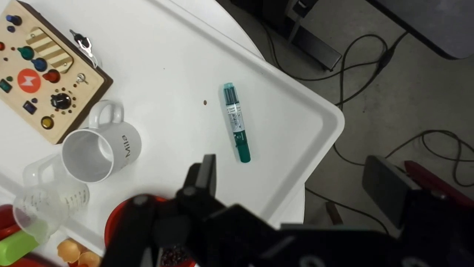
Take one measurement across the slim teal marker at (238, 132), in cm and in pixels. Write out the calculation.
True size ≈ 13.3 cm
Endpoints: (228, 83), (244, 162)
Size in the image = √((244 - 228)² + (162 - 83)²) = 81 px
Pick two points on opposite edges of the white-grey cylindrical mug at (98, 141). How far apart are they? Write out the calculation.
True size ≈ 11.6 cm
Endpoints: (63, 163), (129, 123)
Size in the image = √((129 - 63)² + (163 - 123)²) = 77 px
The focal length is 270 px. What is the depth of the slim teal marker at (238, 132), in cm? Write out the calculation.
Depth = focal length · true size / size in the image = 270 · 13.3 / 81 = 44.3 cm
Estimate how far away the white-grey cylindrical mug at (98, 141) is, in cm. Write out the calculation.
Depth = focal length · true size / size in the image = 270 · 11.6 / 77 = 40.7 cm
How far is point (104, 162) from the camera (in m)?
0.45
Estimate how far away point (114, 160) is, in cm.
39.4
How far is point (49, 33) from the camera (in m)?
0.43
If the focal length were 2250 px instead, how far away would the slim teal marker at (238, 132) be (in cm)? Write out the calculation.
Depth = focal length · true size / size in the image = 2250 · 13.3 / 81 = 369.4 cm
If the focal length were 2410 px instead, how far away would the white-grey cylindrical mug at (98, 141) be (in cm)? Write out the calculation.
Depth = focal length · true size / size in the image = 2410 · 11.6 / 77 = 363.1 cm
